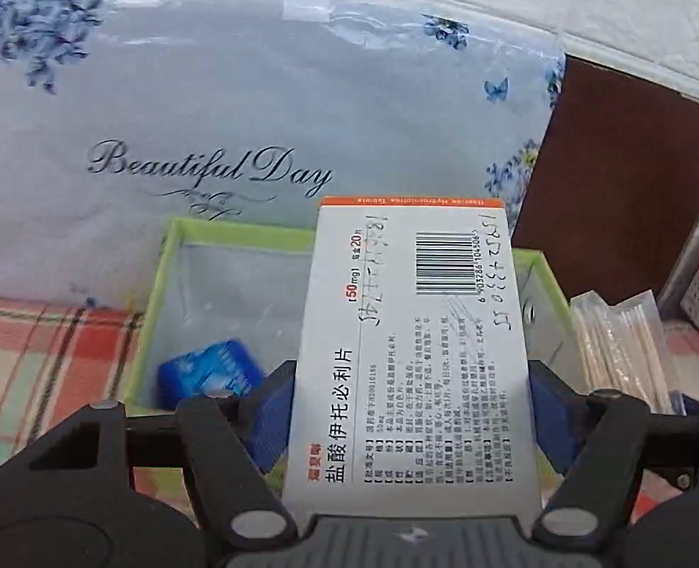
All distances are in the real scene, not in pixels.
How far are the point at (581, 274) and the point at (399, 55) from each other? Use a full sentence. The real-world distance between the point at (581, 274) and the point at (399, 55) is approximately 0.27 m.
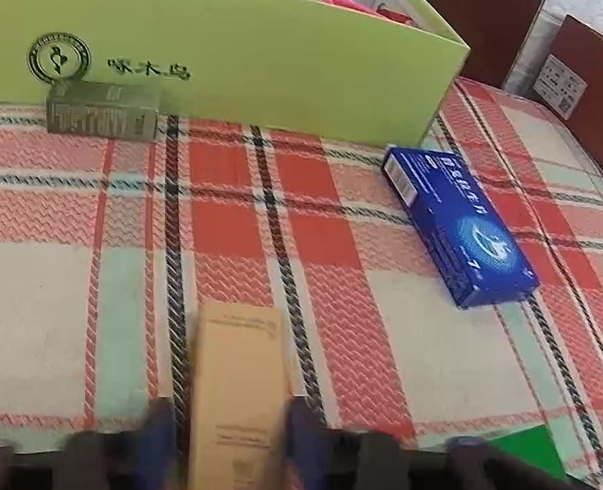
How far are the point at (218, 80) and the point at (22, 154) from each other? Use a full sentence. The real-world distance between the point at (218, 80) and the point at (22, 154) is approximately 0.11 m.
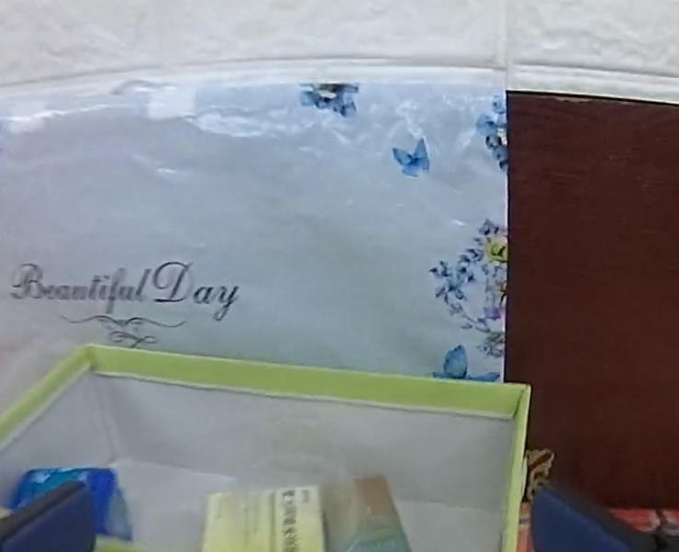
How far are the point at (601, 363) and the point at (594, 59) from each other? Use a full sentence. The real-world distance between the point at (601, 363) and the point at (594, 59) is approximately 0.17 m.
